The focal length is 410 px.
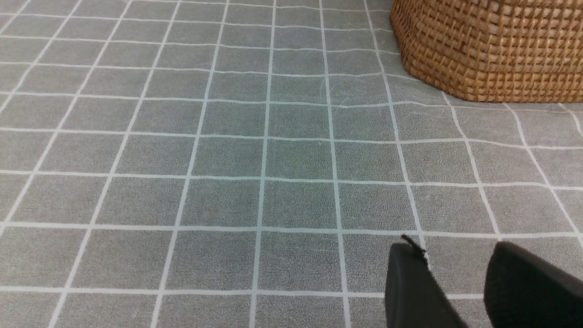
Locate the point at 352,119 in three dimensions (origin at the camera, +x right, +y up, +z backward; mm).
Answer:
(44, 38, -312)

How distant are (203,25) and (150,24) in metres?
0.049

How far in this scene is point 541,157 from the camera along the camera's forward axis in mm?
295

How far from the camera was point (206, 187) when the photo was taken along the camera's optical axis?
0.260 meters

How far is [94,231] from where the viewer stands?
234 millimetres

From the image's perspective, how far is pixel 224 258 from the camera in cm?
22.6

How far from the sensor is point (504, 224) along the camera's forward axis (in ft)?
0.827

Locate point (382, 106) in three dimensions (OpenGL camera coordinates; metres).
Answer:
(0.070, 0.050, -0.326)

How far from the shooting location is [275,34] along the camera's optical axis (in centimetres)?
39.2

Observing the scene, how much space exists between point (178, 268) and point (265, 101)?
6.02 inches

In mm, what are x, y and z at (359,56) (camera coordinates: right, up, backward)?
(59, 103, -374)

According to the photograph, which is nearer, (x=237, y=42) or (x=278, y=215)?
(x=278, y=215)

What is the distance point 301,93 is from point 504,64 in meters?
0.154

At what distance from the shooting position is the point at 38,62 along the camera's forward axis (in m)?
0.343

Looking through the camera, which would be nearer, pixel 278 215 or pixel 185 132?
pixel 278 215

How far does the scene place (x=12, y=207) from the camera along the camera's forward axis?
0.242 meters

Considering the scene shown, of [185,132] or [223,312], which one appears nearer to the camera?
[223,312]

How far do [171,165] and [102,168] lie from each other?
0.043 meters

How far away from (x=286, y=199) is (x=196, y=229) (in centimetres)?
5.7

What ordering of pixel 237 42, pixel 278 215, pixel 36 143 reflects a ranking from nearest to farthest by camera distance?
pixel 278 215
pixel 36 143
pixel 237 42

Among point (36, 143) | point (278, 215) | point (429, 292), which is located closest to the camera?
point (429, 292)

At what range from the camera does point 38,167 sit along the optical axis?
0.264 metres

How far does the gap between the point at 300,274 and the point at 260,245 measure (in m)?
0.029
